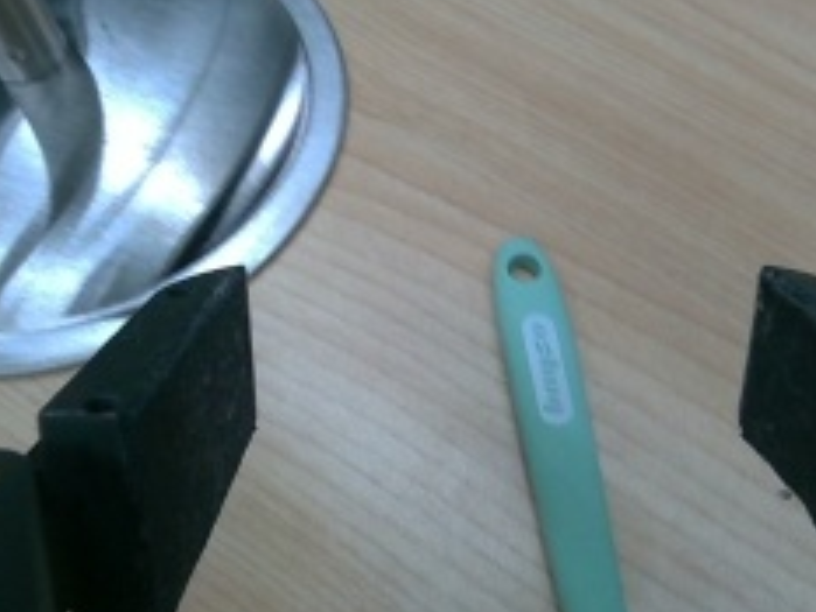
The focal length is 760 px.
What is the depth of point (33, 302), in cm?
17.2
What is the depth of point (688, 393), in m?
0.164
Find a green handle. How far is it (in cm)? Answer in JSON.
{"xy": [548, 396], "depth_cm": 15.7}
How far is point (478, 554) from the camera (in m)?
0.148
